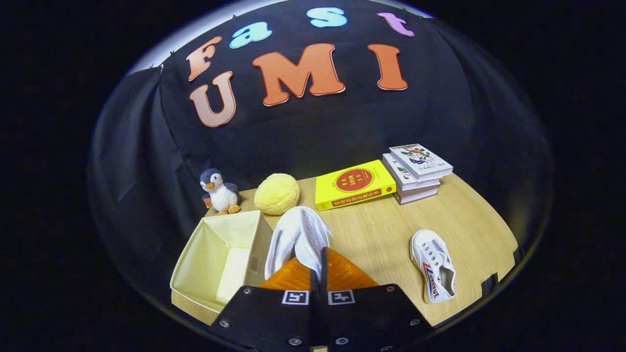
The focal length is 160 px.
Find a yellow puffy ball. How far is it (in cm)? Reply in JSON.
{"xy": [277, 193], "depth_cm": 49.1}
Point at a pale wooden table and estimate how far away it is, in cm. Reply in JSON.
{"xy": [382, 234], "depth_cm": 37.9}
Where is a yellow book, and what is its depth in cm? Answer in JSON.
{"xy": [354, 185], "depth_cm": 51.0}
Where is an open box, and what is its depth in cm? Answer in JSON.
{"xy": [215, 254], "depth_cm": 33.7}
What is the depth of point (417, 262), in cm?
25.2
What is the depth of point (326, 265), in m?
0.105
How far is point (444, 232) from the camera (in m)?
0.309
